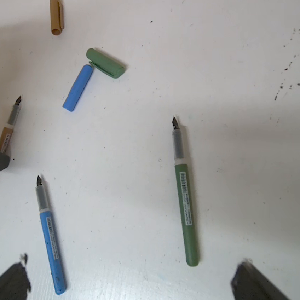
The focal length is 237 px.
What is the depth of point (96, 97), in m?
0.287
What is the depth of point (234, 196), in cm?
20.0
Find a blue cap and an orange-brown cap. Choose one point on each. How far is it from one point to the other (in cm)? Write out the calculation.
Blue cap: pixel (77, 89), depth ≈ 29.1 cm
Orange-brown cap: pixel (57, 15), depth ≈ 34.1 cm
Offset across the image ≈ 11.7 cm
Depth offset = 34.1 - 29.1 = 5.0 cm
Straight-line distance = √(offset across the image² + depth offset²) = √(11.7² + 5.0²) = 12.7 cm
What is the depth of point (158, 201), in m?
0.226
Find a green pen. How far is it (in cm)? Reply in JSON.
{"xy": [185, 200], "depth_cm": 20.6}
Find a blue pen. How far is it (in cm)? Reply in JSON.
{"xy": [50, 232], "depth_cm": 25.8}
